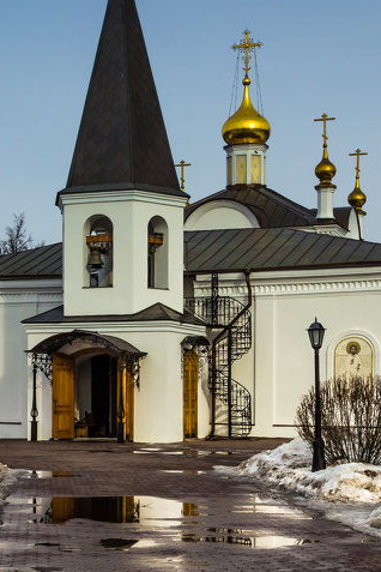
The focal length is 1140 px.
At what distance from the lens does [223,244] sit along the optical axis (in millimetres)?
32091

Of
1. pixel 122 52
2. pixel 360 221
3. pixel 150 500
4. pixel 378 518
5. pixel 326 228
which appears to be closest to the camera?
pixel 378 518

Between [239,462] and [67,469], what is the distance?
3649 millimetres

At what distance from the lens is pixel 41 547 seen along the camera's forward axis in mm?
10787

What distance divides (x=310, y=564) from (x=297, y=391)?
1869 centimetres

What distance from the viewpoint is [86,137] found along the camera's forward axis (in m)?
27.7

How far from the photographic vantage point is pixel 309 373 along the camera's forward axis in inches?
1123

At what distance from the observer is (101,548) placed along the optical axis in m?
10.8

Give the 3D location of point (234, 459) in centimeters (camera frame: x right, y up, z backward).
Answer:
(84, -335, -2217)

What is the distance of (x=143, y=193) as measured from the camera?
26.9 m

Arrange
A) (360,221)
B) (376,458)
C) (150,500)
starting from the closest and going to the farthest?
(150,500) < (376,458) < (360,221)

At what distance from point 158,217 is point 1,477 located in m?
11.5

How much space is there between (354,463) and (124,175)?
13.0m

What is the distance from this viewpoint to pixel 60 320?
27.4m

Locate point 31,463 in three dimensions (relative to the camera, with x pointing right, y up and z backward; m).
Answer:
(-2.93, -3.27, -21.06)

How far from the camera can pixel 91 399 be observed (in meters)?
30.1

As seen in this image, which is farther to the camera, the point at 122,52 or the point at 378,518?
the point at 122,52

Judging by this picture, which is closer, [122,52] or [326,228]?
[122,52]

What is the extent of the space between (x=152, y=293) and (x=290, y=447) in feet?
28.7

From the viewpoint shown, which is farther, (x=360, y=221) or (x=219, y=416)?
(x=360, y=221)

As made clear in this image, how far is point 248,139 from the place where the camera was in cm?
3824

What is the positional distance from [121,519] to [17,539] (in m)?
1.89

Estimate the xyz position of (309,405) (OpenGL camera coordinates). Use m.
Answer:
(1.93, -1.94, -18.61)
